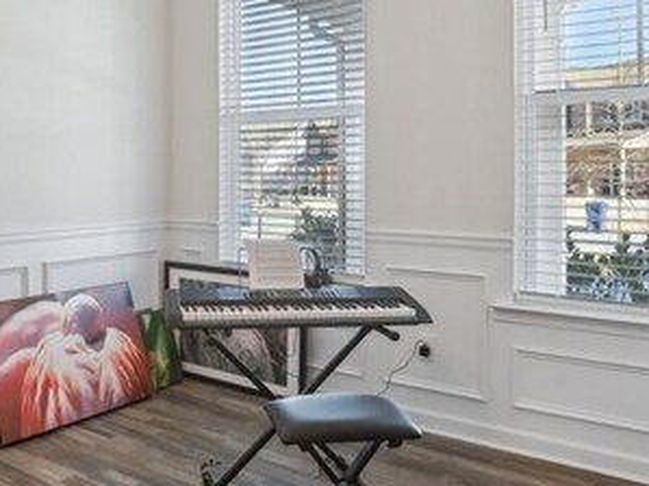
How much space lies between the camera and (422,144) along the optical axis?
3313 mm

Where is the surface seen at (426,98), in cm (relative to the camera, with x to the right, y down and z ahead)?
(47, -72, 328)

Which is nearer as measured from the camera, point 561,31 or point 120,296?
point 561,31

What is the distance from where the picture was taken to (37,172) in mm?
3201

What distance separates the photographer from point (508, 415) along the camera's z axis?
3.23 meters

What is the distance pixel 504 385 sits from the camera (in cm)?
323

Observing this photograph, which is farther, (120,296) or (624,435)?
(120,296)

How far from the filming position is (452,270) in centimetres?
328

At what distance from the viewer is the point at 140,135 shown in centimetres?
386

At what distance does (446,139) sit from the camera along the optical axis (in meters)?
3.26

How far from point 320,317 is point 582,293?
128cm

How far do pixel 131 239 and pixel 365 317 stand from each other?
185 cm

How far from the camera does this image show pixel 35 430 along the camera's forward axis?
2977 millimetres

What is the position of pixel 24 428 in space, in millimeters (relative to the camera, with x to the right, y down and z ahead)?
(-1437, 891, 2933)

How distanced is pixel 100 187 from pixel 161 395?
1259mm

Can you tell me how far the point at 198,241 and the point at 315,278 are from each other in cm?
124

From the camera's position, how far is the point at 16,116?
10.0ft

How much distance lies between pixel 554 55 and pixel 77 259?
2598 millimetres

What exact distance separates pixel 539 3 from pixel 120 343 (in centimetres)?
271

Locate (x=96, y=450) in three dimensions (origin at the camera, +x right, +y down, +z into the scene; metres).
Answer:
(-1.06, 0.96, 2.91)
